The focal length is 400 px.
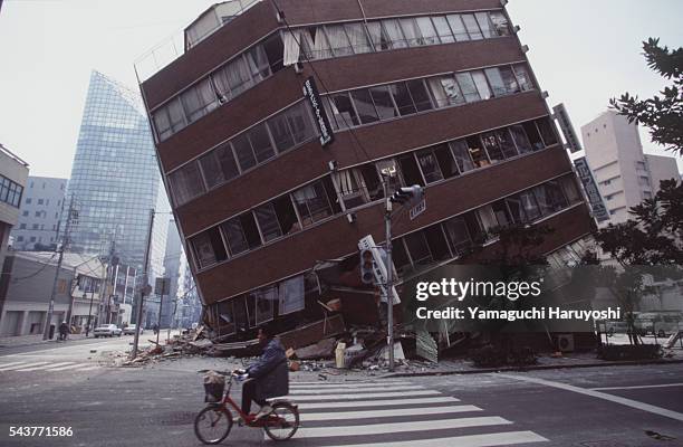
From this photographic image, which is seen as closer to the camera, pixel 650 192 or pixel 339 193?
pixel 339 193

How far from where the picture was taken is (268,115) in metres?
21.7

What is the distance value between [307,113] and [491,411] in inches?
652

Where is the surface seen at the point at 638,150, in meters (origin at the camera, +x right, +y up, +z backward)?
(53.89, 13.25, -72.38)

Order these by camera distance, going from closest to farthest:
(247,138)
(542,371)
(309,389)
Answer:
(309,389)
(542,371)
(247,138)

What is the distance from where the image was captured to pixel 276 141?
21.6 metres

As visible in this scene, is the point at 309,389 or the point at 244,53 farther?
the point at 244,53

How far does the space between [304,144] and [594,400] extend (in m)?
16.2

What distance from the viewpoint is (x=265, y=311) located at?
21.1 m

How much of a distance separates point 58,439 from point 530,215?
78.1ft

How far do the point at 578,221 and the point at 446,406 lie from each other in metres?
20.3

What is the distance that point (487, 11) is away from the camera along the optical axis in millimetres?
27031

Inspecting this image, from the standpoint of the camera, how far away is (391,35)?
23.4 metres

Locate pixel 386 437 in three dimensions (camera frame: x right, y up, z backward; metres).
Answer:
(0.77, -3.63, -6.79)

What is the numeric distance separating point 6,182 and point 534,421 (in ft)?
144

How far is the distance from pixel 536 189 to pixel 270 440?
74.3 ft

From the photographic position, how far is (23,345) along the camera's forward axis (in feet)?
97.6

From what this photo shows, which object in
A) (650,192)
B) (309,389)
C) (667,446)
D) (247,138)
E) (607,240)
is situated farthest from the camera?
(650,192)

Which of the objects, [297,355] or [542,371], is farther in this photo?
[297,355]

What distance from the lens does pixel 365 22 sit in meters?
23.0

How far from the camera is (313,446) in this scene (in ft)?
21.0

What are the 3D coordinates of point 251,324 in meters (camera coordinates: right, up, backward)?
(-4.81, -5.40, -21.38)

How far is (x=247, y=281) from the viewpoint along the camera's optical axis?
21.5 metres
